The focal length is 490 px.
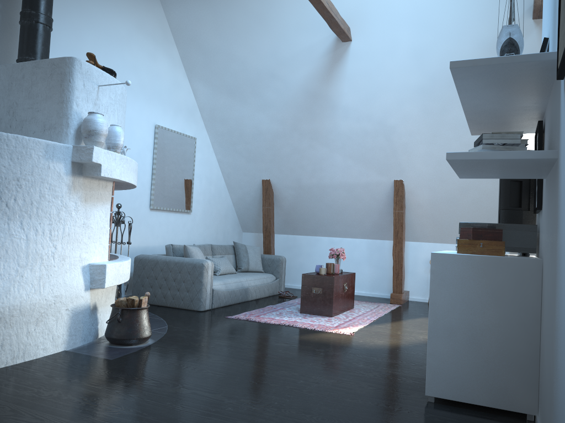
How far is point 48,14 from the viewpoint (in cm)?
468

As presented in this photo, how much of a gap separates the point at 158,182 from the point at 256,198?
2.11m

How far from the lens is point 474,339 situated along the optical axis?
2923mm

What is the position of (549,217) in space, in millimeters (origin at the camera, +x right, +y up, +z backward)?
(1341, -32, -2454)

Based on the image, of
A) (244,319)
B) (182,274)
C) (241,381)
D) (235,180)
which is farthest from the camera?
(235,180)

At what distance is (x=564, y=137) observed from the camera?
1908 mm

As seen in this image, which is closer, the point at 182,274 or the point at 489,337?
the point at 489,337

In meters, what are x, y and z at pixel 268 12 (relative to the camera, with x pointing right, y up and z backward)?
(-0.18, 2.62, -6.44)

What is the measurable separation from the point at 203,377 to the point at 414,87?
4.68m

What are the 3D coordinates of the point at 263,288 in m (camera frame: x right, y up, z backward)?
(-0.28, -1.14, -7.25)

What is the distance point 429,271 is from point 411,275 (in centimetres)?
29

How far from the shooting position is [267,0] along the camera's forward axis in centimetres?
634

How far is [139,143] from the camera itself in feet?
21.7

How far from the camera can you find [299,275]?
28.6ft

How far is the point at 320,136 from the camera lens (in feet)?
24.0

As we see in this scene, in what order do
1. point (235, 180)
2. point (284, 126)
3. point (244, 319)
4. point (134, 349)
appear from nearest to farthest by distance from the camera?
point (134, 349), point (244, 319), point (284, 126), point (235, 180)

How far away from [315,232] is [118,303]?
4943mm

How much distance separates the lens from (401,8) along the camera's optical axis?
582cm

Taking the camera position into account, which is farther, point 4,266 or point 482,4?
point 482,4

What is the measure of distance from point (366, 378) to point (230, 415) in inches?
47.0

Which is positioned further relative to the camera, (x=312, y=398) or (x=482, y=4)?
(x=482, y=4)

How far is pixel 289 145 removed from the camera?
25.0ft

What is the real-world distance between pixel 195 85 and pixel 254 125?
110 centimetres
